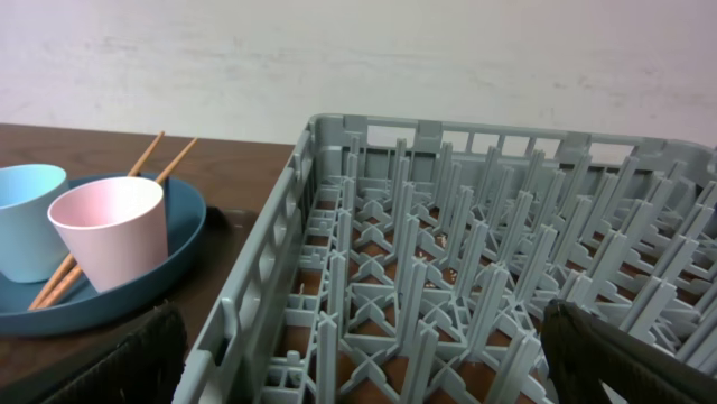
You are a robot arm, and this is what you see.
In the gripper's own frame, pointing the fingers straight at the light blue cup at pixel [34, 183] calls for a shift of 28.1 centimeters to the left and 4.6 centimeters down.
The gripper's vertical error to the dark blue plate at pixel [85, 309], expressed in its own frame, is 10.1 centimeters down.
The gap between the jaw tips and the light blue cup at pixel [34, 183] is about 35.8 centimeters.
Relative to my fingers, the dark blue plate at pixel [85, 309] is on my left.
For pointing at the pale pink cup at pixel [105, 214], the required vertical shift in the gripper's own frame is down.
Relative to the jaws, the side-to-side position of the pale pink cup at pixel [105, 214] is 21.1 centimeters to the left.
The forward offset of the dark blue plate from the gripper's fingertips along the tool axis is 12.2 centimeters.
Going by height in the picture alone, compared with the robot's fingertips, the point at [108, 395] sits lower.
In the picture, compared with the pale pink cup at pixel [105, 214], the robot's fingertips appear lower.
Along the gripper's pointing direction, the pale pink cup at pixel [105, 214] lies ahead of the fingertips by 19.7 centimeters.
